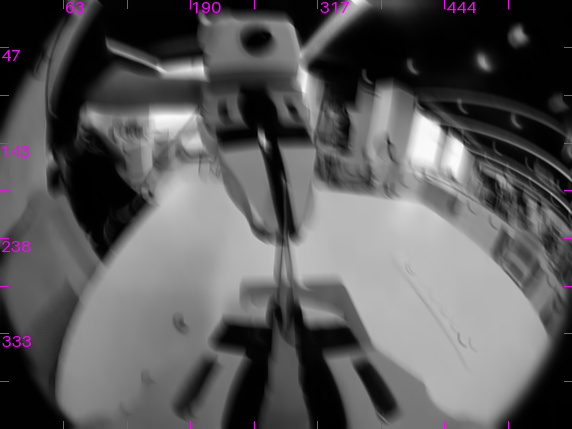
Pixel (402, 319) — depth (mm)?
Its depth is about 221 mm.
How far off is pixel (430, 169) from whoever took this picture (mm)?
Estimated at 4093 mm.
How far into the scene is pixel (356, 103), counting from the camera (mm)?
Approximately 1396 mm.
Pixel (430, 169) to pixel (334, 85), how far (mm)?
Approximately 4450 mm.
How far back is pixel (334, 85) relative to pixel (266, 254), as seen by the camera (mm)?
Pixel (334, 85) is 1111 mm farther back.
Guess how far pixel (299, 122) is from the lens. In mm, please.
It's 106 mm away.
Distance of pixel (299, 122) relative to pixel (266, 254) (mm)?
Close to 260 mm.
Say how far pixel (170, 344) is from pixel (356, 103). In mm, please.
That's roughly 1878 mm.
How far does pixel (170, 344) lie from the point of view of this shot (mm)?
148 mm or so.
